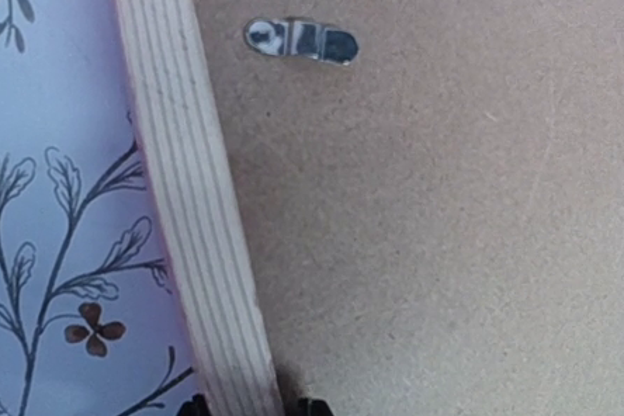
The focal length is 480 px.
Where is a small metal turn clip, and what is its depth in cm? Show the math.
Location: (271, 37)
Edge pixels: (244, 31), (357, 46)
Size in pixels = √((357 − 244)² + (46 − 31)²) = 114 px
Physical size ≈ 2.5 cm
Depth = focal length × physical size ÷ size in pixels = 480 × 2.5 ÷ 114 = 10.5 cm
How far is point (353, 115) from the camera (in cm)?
10.6
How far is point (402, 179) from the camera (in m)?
0.108
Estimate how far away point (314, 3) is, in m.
0.105
